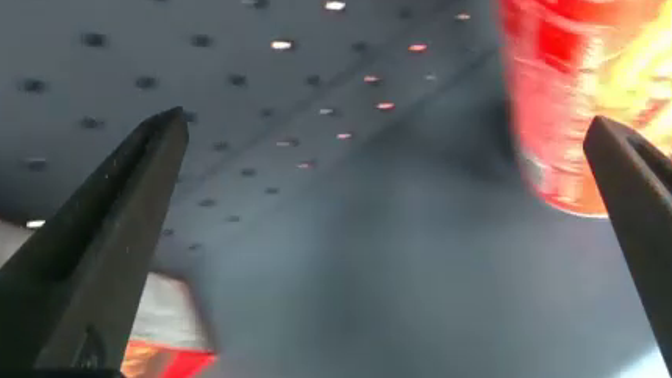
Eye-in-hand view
Tell me how far into the scene the spot at pixel (386, 238) sits, measured from the camera. I need it in centimetres. 24.8
Next, the distance between the spot at pixel (421, 344) and the spot at pixel (318, 71). I need it in centimetres. 12.6
Let me know how far beyond the spot at pixel (53, 350) the spot at pixel (421, 344) sits along the viewing direction. I need it in centimetres. 15.1
Where along the depth axis is the spot at pixel (318, 71), counting from the camera (centimetres)? 21.9
If I'm looking through this camera, how far away is the spot at pixel (307, 52) (centimetres)? 20.8
What distance is the spot at pixel (391, 121) from the camera at (centimetres)? 27.0
Depth estimate for the spot at pixel (25, 211), please. I need it in centimetres. 19.7
Give an estimate of the distance between the spot at pixel (307, 52) and the spot at pixel (25, 211). I need it in centimetres. 12.5
